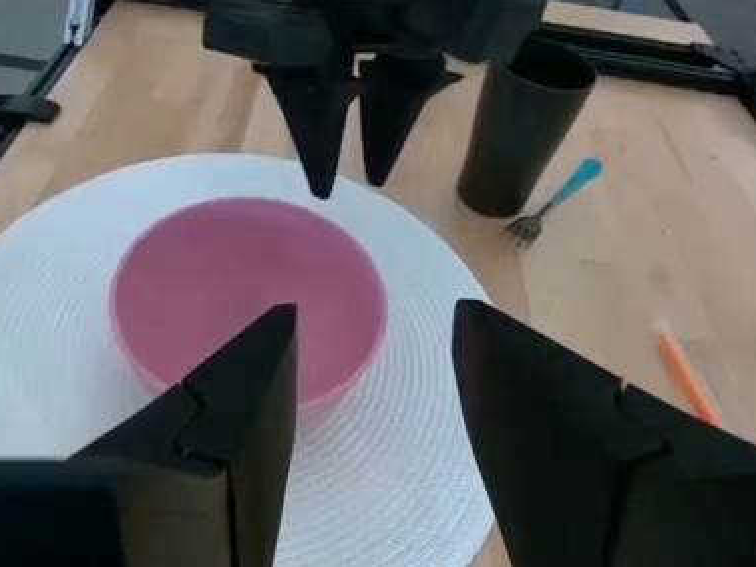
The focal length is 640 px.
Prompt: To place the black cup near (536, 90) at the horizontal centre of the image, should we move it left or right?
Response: Left

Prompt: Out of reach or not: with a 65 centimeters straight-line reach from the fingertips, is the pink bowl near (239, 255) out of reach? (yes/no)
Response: No

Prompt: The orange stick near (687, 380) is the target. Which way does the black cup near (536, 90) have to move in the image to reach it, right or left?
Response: Right

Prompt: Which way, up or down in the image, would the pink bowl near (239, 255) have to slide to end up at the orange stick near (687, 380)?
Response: Down

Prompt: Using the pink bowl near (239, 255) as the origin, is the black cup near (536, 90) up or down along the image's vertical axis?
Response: Up

